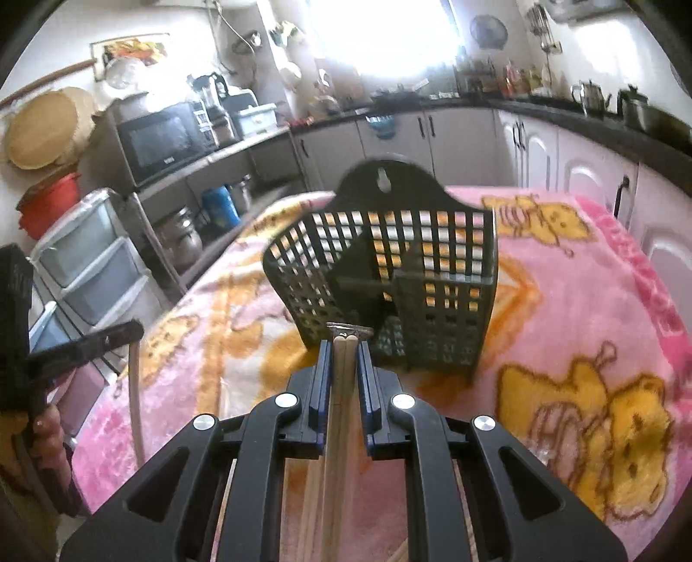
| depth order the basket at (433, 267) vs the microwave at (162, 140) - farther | the microwave |
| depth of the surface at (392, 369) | 0.227 m |
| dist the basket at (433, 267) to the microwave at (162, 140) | 1.047 m |
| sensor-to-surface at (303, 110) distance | 1.780 m |
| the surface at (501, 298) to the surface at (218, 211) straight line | 1.120 m |
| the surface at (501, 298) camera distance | 0.253 m |
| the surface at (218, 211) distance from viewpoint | 1.043 m |
